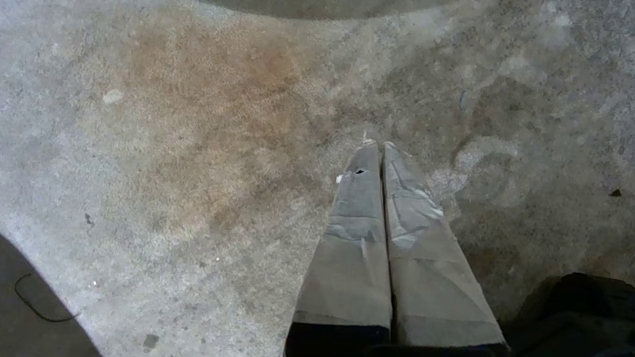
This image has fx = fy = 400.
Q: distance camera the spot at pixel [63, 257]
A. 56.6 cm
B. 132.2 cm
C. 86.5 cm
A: A.
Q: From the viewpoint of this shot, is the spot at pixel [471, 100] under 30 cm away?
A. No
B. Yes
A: A.
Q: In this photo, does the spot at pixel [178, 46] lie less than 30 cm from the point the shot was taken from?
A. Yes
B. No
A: B.
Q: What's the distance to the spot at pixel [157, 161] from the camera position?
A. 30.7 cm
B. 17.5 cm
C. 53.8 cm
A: C.
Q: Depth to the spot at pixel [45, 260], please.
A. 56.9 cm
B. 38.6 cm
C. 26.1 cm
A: A.
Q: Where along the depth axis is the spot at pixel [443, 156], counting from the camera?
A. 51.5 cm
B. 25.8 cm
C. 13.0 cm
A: A.
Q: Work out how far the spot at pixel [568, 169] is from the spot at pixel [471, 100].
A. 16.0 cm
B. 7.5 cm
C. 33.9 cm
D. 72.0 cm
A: A.
